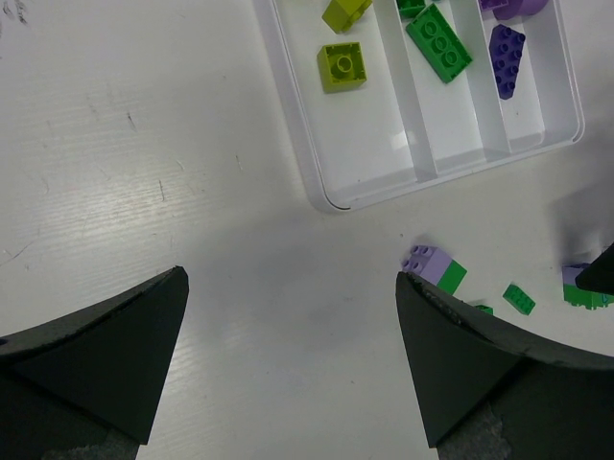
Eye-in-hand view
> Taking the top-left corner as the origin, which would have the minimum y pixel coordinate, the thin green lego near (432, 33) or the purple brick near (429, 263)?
The thin green lego
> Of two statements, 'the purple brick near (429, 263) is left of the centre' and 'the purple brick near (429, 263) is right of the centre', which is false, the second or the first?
The first
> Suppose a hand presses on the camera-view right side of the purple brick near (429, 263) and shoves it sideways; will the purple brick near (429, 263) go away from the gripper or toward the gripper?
Toward the gripper
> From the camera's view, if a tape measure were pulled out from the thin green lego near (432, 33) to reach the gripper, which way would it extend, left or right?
Left
